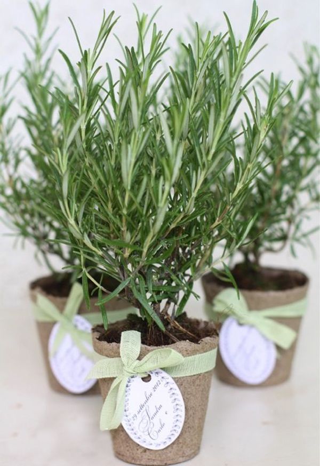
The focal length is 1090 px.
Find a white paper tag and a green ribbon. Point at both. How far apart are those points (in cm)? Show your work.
White paper tag: at (71, 360), depth ≈ 80.8 cm
Green ribbon: at (142, 370), depth ≈ 66.0 cm
Gap in the image plane ≈ 5.6 cm
Depth gap = 80.8 - 66.0 = 14.8 cm
Total distance = √(gap in the image plane² + depth gap²) = √(5.6² + 14.8²) = 15.8 cm
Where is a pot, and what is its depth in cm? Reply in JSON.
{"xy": [260, 305], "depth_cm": 81.9}
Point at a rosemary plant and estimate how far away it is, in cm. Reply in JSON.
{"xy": [156, 163], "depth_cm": 64.5}
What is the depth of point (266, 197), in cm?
83.0
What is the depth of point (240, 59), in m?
0.63
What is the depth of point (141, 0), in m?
1.05
